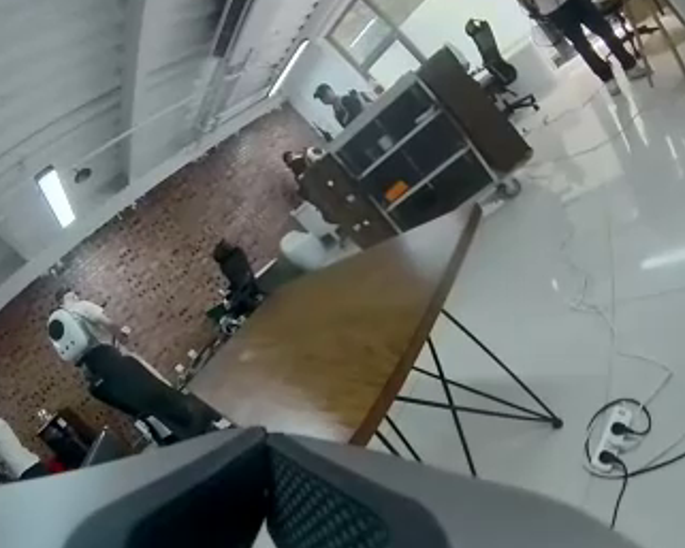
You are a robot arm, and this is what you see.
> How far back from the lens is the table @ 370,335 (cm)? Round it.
50 centimeters
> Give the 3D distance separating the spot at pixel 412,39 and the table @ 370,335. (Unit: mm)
4708 millimeters
